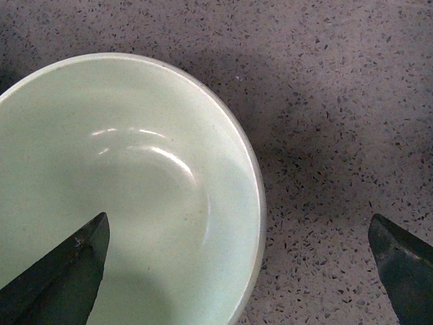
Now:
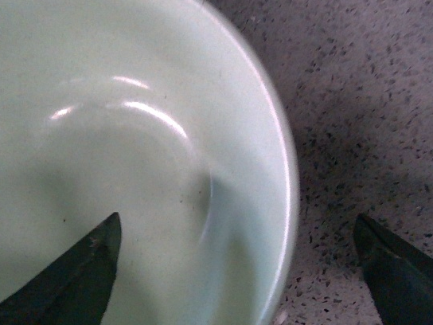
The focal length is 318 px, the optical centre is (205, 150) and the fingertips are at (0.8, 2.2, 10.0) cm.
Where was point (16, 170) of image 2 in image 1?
[58, 198]
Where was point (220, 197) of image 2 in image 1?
[215, 214]
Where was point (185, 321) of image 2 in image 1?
[191, 310]
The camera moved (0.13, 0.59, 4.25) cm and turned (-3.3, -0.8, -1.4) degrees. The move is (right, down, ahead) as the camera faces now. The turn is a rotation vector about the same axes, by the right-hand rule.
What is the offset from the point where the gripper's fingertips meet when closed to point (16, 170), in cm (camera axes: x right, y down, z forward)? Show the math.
Match in image 1: (58, 198)
Lens distortion: small
Corrected for the turn = (58, 198) rotated by (3.3, 0.8, 1.4) degrees = (63, 176)
Shift in x = 63 - 16 = 47 px
Pixels from centre = 63 - 205 = -142 px
Depth = (focal length * move right - pixels from centre * move ahead) / shift = (318 * 0.13 - (-142) * 4.25) / 47 = (41.34 - (-603.5)) / 47 = 644.84 / 47 = 13.7 cm
Right of the camera = (x - centre x) * depth / focal length = (16 - 205) * 13.7 / 318 = -8.1 cm
Down from the camera = (y - centre y) * depth / focal length = (170 - 150) * 13.7 / 318 = 0.9 cm
From the fingertips = (right, down, depth) - fingertips = (-8.1, 0.9, 13.7) - (0.8, 2.2, 10.0) = (-8.9, -1.3, 3.7) cm
Would closing now pinch that exact spot? no
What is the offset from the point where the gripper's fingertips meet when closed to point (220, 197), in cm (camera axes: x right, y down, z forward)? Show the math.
Match in image 1: (215, 214)
Lens distortion: small
Corrected for the turn = (215, 214) rotated by (3.3, 0.8, 1.4) degrees = (218, 195)
Shift in x = 218 - 220 = -2 px, too small to triangulate
Estimated depth ~ 12.4 cm
Right of the camera = (x - centre x) * depth / focal length = (220 - 205) * 12.4 / 318 = 0.6 cm
Down from the camera = (y - centre y) * depth / focal length = (197 - 150) * 12.4 / 318 = 1.8 cm
From the fingertips = (right, down, depth) - fingertips = (0.6, 1.8, 12.4) - (0.8, 2.2, 10.0) = (-0.2, -0.4, 2.4) cm
Would closing now pinch that exact spot? no
